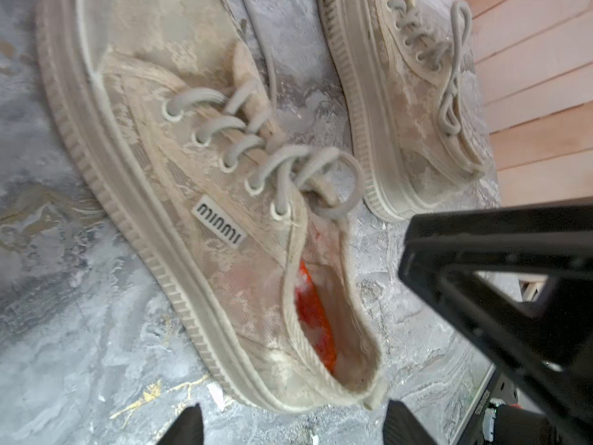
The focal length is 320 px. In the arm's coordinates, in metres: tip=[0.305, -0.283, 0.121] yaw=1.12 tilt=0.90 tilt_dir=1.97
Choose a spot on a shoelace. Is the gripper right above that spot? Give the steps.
Shoelace: at (288, 154)
Going straight down, the gripper lands at: (171, 359)
Error right in the picture ≈ 0.017 m
Error up in the picture ≈ 0.089 m
Picture right, in the arm's axes = (cos(yaw), sin(yaw)) = (cos(1.12), sin(1.12)) = (0.436, 0.900)
Picture up, in the arm's axes = (-sin(yaw), cos(yaw)) = (-0.900, 0.436)
Move = error right × picture right + error up × picture up = 0.017 × (0.436, 0.900) + 0.089 × (-0.900, 0.436) = (-0.073, 0.054) m
Goal = tip + move = (0.305, -0.283) + (-0.073, 0.054) = (0.232, -0.229) m
Distance to move = √((-0.073)² + 0.054²) = 0.091 m
Lined up (within 0.02 m)? 0.091 ≥ 0.02, so no
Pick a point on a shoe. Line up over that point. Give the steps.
Shoe: at (422, 156)
Going straight down, the gripper lands at: (171, 359)
Error right in the picture ≈ 0.160 m
Error up in the picture ≈ 0.129 m
Picture right, in the arm's axes = (cos(yaw), sin(yaw)) = (cos(1.12), sin(1.12)) = (0.436, 0.900)
Picture up, in the arm's axes = (-sin(yaw), cos(yaw)) = (-0.900, 0.436)
Move = error right × picture right + error up × picture up = 0.160 × (0.436, 0.900) + 0.129 × (-0.900, 0.436) = (-0.046, 0.200) m
Goal = tip + move = (0.305, -0.283) + (-0.046, 0.200) = (0.259, -0.083) m
Distance to move = √((-0.046)² + 0.200²) = 0.205 m
Lined up already (within 0.02 m)? 0.205 ≥ 0.02, so no
